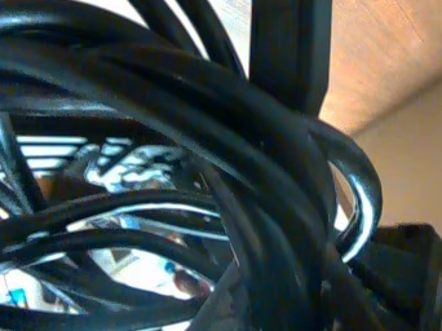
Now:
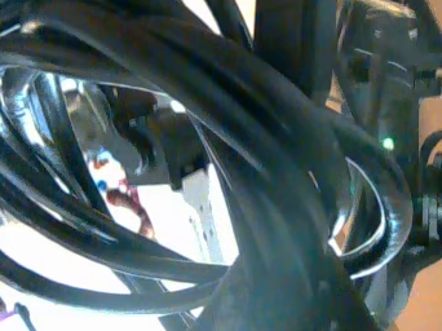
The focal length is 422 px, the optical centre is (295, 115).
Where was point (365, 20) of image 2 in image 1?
moved
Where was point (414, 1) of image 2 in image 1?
moved
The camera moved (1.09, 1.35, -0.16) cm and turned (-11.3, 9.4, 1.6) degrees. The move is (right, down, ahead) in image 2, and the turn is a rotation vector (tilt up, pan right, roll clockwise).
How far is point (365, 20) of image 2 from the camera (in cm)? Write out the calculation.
Match in image 1: it moved, so can't triangulate
Depth by eye ≈ 25.6 cm
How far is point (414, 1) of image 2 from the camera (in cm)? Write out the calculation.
Match in image 1: it moved, so can't triangulate
Depth by eye ≈ 26.0 cm
